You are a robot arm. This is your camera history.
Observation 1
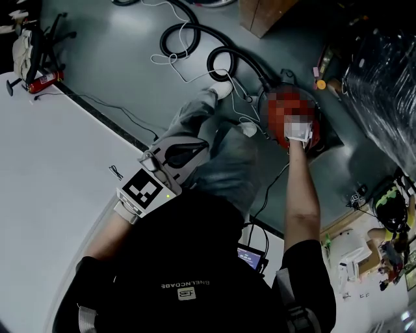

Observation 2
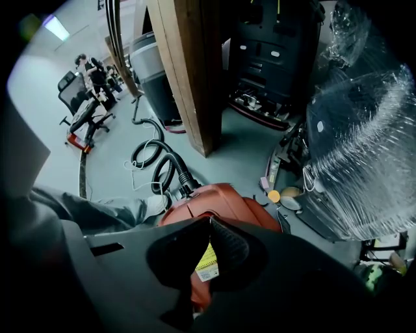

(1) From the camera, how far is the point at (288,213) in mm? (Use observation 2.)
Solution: 481 mm
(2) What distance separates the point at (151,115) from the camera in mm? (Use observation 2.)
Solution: 1013 mm
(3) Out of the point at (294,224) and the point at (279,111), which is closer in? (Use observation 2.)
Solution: the point at (294,224)
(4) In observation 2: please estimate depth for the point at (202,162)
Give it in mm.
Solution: 678 mm
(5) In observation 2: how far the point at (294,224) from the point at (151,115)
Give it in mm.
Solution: 1691 mm
